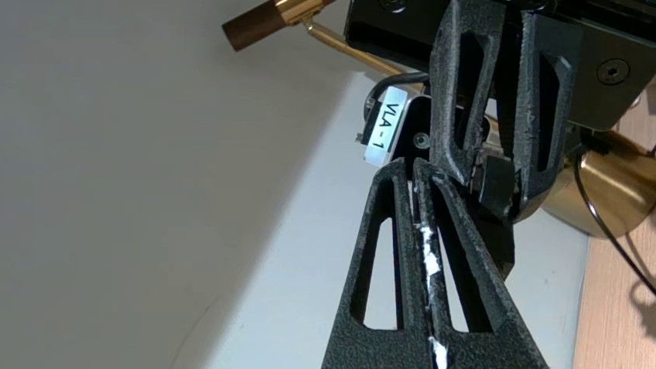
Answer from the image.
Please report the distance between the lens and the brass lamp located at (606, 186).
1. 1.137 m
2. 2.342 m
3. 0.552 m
3
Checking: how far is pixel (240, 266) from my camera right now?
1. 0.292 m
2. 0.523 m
2
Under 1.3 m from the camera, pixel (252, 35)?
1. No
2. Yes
2
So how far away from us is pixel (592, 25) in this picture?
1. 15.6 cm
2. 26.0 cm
1
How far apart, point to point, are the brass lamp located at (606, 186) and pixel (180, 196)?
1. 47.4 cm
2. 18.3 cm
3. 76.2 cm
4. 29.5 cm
1
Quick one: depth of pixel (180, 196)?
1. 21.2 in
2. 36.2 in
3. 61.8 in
1
